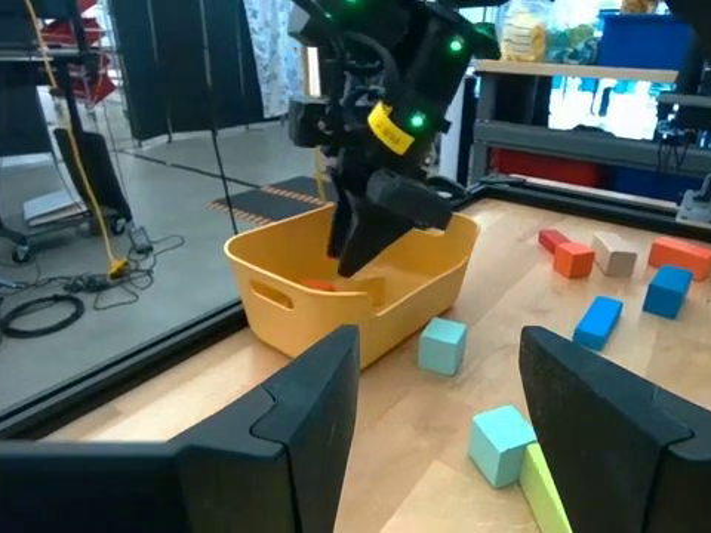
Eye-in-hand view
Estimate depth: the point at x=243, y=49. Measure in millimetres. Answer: about 5539mm
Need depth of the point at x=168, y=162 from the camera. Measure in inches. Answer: about 187.2in
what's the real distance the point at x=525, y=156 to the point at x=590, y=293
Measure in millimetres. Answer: about 2129mm
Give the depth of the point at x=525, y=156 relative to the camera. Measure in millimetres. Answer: about 2420mm
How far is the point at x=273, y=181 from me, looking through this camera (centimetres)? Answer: about 409.2cm
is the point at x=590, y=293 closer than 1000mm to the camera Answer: yes
